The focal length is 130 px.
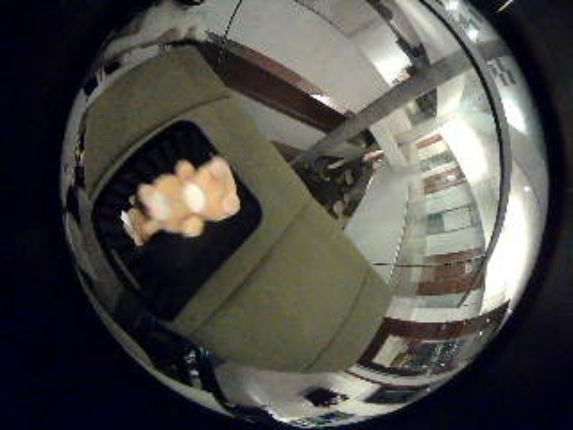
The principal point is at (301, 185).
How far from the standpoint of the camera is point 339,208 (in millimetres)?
5147

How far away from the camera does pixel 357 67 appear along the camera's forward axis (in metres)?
2.538

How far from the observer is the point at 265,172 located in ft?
1.539

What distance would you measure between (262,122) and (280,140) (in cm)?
91.8

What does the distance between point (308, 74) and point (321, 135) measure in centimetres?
243.8

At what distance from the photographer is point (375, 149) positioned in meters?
5.927

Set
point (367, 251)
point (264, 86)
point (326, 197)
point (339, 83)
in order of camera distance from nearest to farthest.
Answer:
point (367, 251)
point (339, 83)
point (264, 86)
point (326, 197)

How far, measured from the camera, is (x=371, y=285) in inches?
24.36

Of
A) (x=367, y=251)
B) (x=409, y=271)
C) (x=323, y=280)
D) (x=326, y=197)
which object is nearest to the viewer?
(x=323, y=280)

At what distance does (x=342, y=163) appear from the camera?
639.1 cm

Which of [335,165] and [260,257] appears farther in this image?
[335,165]

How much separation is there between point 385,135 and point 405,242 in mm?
3595

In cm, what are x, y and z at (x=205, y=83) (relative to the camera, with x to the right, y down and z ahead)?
(-41.8, -42.8, 39.5)

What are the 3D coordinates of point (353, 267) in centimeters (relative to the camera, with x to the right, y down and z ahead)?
(26.0, 43.1, 58.2)

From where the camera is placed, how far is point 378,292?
63.7cm

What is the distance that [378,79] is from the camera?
8.883 feet

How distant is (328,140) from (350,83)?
228.8 centimetres

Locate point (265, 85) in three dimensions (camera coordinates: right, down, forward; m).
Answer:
(-1.165, -3.119, 3.554)

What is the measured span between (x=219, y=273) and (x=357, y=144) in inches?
256.87

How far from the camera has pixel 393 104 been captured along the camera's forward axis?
120.61 inches

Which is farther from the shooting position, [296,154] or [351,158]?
[351,158]

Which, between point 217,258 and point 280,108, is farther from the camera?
point 280,108

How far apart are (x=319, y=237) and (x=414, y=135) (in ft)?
22.286
